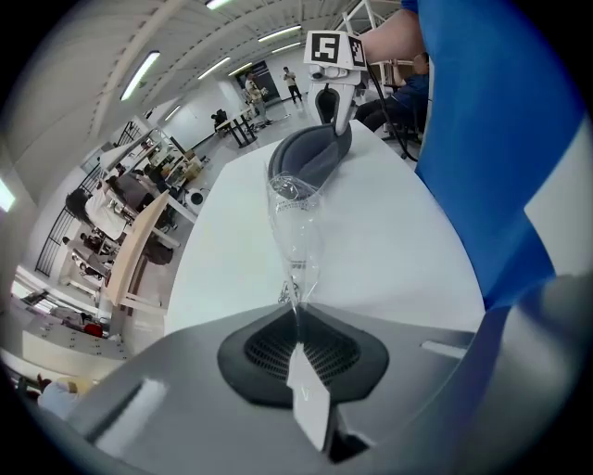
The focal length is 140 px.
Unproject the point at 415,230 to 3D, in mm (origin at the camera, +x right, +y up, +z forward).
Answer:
(192, 5, 182)

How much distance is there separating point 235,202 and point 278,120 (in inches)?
196.88

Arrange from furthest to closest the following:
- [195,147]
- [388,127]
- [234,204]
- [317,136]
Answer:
[195,147] → [388,127] → [234,204] → [317,136]

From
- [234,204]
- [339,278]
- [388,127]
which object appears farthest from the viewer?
[388,127]

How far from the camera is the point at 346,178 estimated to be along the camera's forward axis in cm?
28.6

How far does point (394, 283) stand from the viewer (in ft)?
0.52

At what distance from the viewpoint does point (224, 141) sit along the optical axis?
4464 millimetres

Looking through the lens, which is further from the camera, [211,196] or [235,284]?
[211,196]

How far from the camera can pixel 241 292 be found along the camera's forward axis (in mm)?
227

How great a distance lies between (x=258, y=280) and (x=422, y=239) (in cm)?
27.5

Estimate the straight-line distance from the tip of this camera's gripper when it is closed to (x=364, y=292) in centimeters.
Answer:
10.6

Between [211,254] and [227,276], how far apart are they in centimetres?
8.9

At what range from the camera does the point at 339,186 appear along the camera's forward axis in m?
0.28

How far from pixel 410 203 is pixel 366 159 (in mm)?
163

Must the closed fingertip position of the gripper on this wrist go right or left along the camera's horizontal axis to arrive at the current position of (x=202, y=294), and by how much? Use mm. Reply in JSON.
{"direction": "left", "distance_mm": 204}

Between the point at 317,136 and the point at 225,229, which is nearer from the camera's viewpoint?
the point at 317,136

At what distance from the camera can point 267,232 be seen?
0.917ft

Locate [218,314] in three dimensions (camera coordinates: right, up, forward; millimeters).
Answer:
(-141, -149, 217)

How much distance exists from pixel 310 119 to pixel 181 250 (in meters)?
4.04

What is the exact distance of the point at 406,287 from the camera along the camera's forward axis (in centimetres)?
15.1

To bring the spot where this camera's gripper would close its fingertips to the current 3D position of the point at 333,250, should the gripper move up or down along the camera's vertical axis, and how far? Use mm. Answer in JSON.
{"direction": "up", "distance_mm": 27}

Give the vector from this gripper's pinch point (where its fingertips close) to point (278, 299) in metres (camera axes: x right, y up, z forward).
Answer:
(-0.033, -0.047, 0.092)

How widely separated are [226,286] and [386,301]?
268 millimetres

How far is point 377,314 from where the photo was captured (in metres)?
0.15

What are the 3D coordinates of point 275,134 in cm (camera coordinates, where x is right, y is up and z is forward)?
(-47.8, 249.1, 303.7)

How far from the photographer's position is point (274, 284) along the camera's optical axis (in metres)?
0.22

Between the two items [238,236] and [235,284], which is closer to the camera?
[235,284]
